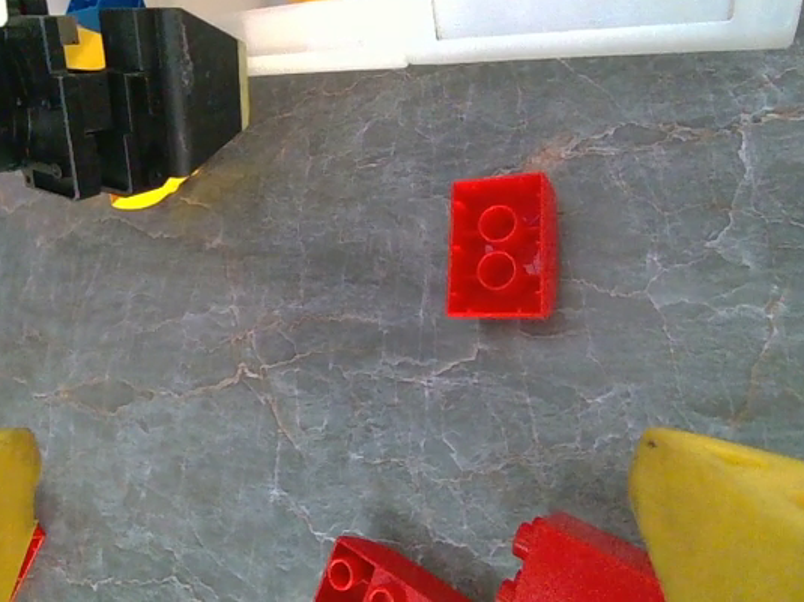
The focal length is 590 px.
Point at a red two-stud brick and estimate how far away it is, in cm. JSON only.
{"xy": [502, 264], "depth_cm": 19.2}
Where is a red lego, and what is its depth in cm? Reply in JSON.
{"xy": [576, 563], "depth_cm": 14.7}
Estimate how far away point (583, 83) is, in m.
0.216
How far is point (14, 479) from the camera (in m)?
0.086
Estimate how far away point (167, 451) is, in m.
0.267
